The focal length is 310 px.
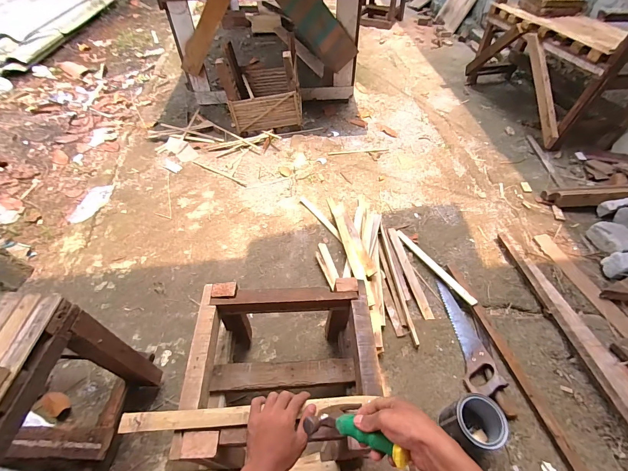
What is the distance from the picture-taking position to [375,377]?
1.978 feet

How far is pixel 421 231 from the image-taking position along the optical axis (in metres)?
1.236

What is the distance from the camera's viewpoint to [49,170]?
1529 millimetres

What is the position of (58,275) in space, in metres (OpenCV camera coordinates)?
(-0.945, 0.147, 1.137)

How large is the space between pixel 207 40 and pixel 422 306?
162.9cm

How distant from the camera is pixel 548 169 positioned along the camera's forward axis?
143.9 centimetres

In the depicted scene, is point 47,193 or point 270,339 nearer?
point 270,339

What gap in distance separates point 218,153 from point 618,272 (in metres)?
1.729

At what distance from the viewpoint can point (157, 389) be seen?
85.3 centimetres

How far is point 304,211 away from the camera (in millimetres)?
1301

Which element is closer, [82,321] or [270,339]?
[82,321]

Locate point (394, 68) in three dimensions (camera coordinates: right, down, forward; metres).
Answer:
(0.583, -1.211, 2.234)

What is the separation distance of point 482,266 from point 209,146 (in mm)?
1417

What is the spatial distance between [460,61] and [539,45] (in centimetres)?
88.1

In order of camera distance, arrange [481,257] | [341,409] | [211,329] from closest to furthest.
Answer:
1. [341,409]
2. [211,329]
3. [481,257]

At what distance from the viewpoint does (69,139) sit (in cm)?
167.7

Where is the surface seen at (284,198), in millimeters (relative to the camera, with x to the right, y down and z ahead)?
(-133, -167, 1379)

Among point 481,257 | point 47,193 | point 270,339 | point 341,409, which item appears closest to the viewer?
point 341,409

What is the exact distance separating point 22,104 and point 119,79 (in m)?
0.631

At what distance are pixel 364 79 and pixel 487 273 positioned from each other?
5.211 ft

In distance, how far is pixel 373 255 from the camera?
1100mm

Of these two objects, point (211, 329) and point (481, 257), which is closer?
point (211, 329)

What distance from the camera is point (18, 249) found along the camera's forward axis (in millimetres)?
1199
